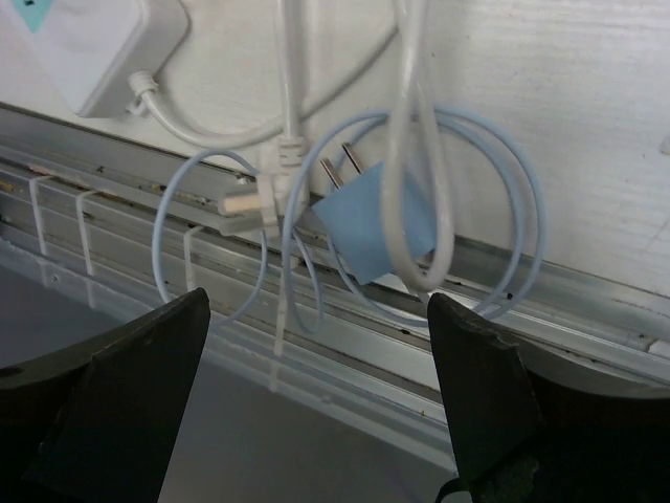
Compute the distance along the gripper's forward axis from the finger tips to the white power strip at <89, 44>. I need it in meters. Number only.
0.118
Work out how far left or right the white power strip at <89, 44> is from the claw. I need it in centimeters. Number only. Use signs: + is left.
+11.2
